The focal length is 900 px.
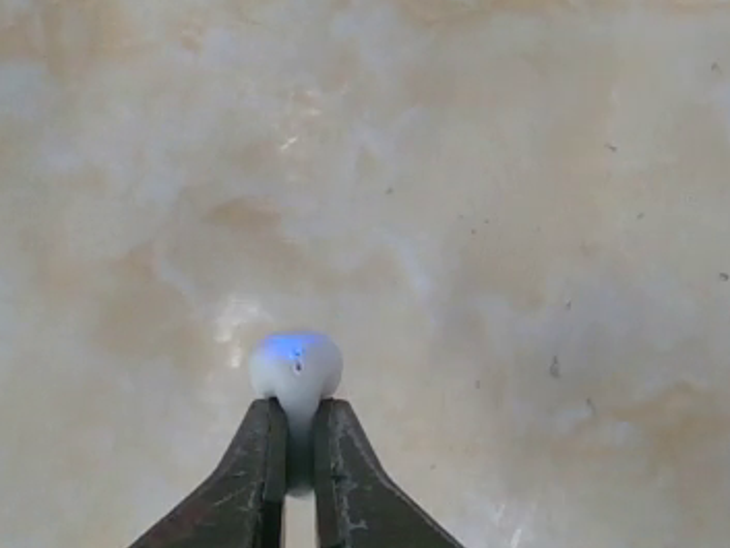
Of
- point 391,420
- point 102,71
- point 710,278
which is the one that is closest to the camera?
point 710,278

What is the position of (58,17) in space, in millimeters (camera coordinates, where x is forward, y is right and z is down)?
(249, -86, -72)

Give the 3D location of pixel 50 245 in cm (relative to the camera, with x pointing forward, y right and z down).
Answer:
(25.3, -9.0, -0.8)

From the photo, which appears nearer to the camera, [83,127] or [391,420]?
[391,420]

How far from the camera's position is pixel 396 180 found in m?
0.216

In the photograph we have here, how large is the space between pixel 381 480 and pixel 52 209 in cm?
17.8

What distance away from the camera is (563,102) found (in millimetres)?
201

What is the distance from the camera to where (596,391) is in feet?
0.659

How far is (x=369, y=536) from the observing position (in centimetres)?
8.8

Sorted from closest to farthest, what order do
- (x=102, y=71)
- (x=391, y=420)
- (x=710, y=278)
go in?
(x=710, y=278), (x=391, y=420), (x=102, y=71)

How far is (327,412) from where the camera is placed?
5.35 inches

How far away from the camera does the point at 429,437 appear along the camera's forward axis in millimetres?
215

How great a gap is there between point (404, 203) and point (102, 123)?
9.1cm

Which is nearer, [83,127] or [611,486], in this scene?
[611,486]

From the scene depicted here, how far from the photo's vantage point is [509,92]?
8.08 inches

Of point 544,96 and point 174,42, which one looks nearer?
point 544,96

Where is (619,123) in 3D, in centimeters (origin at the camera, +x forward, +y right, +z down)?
(19.7, 5.5, -3.3)

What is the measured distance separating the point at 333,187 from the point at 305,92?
0.025m

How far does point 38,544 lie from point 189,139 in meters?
0.128

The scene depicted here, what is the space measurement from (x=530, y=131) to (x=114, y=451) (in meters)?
0.142

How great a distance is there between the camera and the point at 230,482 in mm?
103

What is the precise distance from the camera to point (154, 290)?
241mm

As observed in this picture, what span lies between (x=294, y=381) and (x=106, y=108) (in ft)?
0.442
